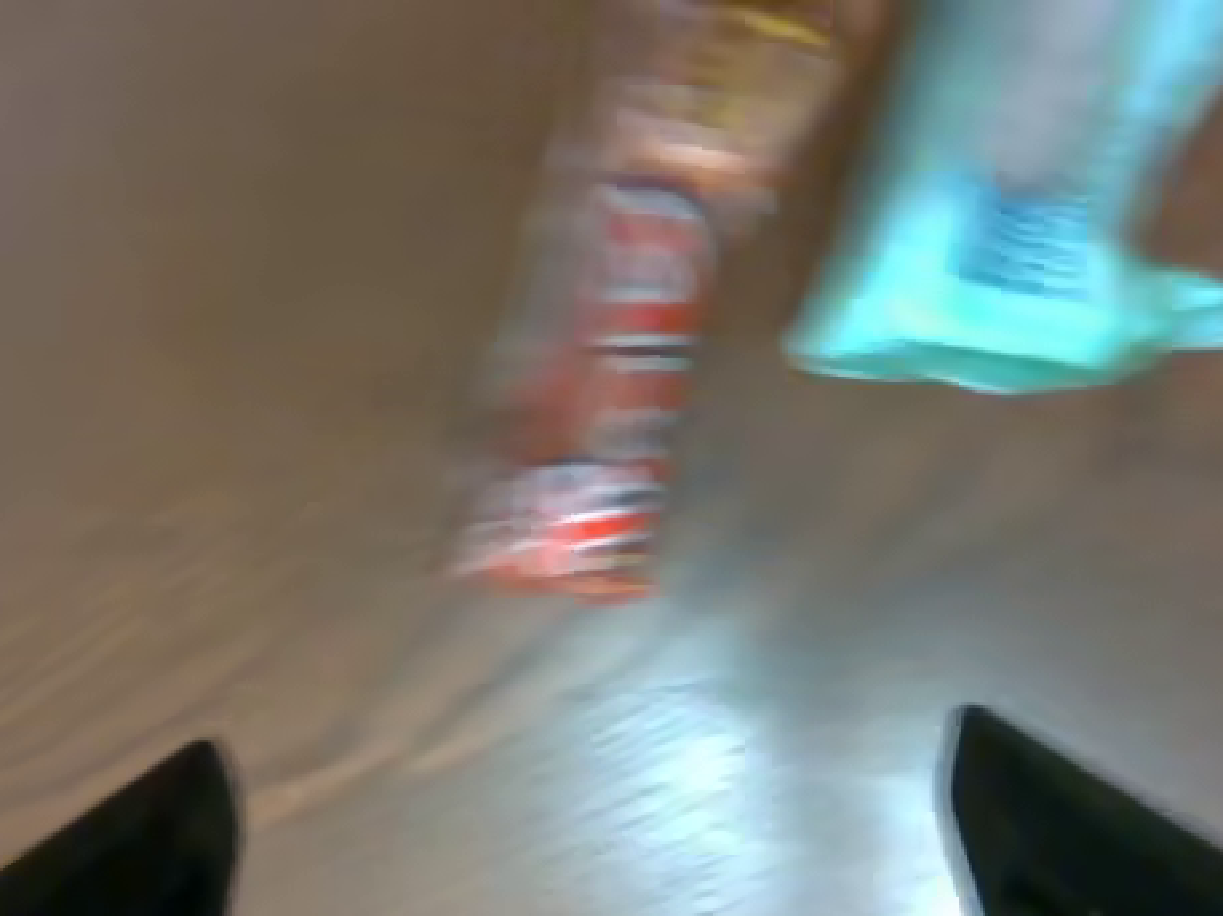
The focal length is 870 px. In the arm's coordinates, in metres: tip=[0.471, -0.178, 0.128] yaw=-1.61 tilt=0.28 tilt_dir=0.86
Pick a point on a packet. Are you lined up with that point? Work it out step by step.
Packet: at (992, 292)
Spot straight below the gripper: (687, 484)
Gap right in the image: about 0.060 m
Gap up in the image: about 0.050 m
Image right, in the arm's axes = (cos(yaw), sin(yaw)) = (cos(-1.61), sin(-1.61)) = (-0.039, -0.999)
Image up, in the arm's axes = (-sin(yaw), cos(yaw)) = (0.999, -0.039)
Move = gap right * image right + gap up * image up = 0.060 * (-0.039, -0.999) + 0.050 * (0.999, -0.039) = (0.048, -0.062) m
New position = tip + move = (0.471, -0.178) + (0.048, -0.062) = (0.519, -0.240) m
Length of the move = sqrt(0.048^2 + (-0.062)^2) = 0.078 m
Lined up (within 0.02 m)? 0.078 >= 0.02, so no
